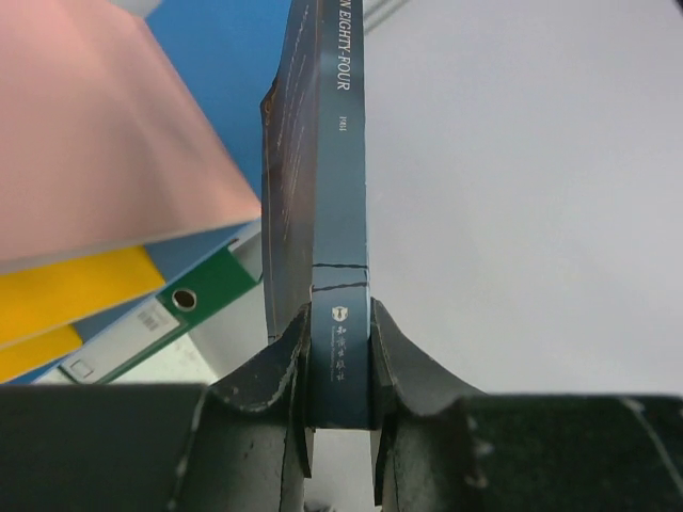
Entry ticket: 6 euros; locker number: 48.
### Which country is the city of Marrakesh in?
Marrakesh is in Morocco.

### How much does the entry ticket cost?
The entry ticket costs 6 euros.

### Please tell me the depth of the pink board at 96,149 as seen from the camera. Use a full sentence.
In this image, the depth of the pink board at 96,149 is roughly 22.3 centimetres.

### Distance, the pink board at 96,149 to the spot at pixel 637,385? Use a full sentence.
Going straight from the pink board at 96,149 to the spot at pixel 637,385 covers 79.1 centimetres.

### Estimate the distance between the camera and the spot at pixel 649,21. Use a full sentence.
In camera coordinates, the spot at pixel 649,21 has a depth of 58.5 centimetres.

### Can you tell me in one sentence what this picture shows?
A dark two-jawed gripper holds a book by its spine in front of a pale surface, with pink, yellow, blue and green items off to the left.

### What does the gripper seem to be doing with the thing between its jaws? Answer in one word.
Holding

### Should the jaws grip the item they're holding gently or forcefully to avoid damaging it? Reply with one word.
Gently

